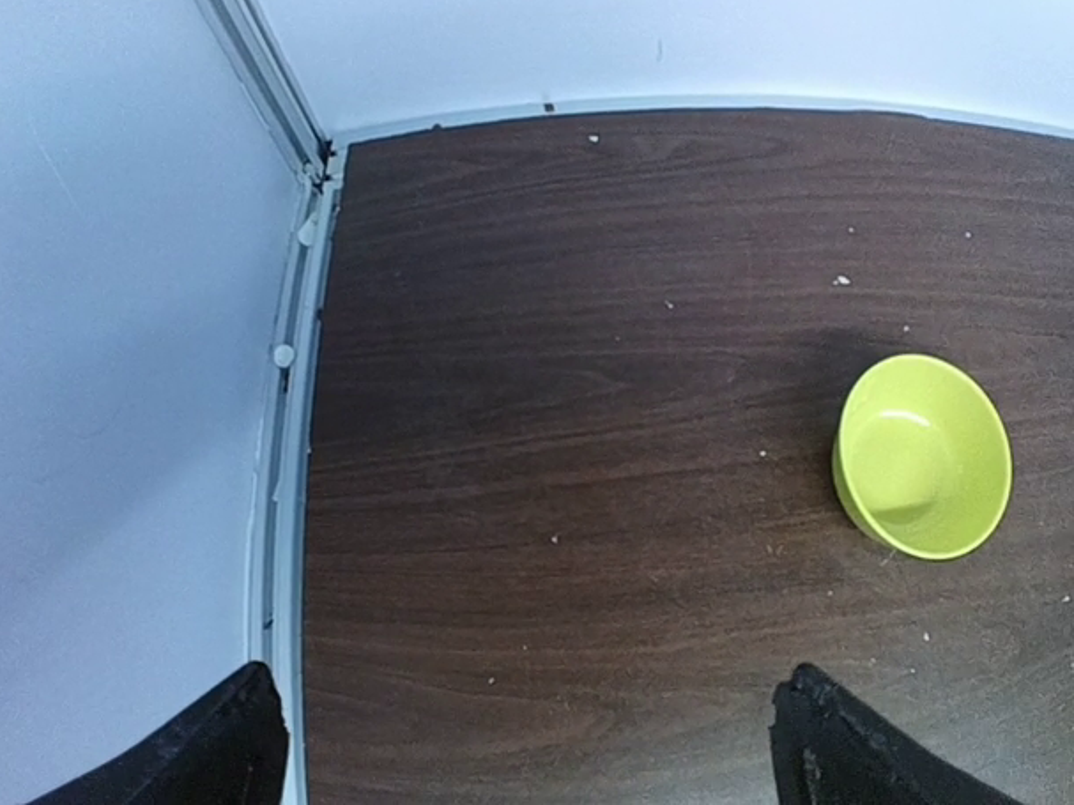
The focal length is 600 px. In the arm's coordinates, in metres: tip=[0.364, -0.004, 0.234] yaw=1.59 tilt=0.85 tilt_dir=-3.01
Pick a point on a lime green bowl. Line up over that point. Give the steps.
Lime green bowl: pixel (922, 450)
Spot straight below the gripper: (579, 666)
Gap right in the picture: about 0.210 m
Gap up in the picture: about 0.106 m
Picture right, in the arm's axes = (cos(yaw), sin(yaw)) = (cos(1.59), sin(1.59)) = (-0.019, 1.000)
Picture up, in the arm's axes = (-sin(yaw), cos(yaw)) = (-1.000, -0.019)
Move = gap right * picture right + gap up * picture up = 0.210 * (-0.019, 1.000) + 0.106 * (-1.000, -0.019) = (-0.110, 0.208) m
Goal = tip + move = (0.364, -0.004) + (-0.110, 0.208) = (0.254, 0.204) m
Length of the move = sqrt((-0.110)^2 + 0.208^2) = 0.235 m
Lined up already (within 0.02 m)? 0.235 >= 0.02, so no
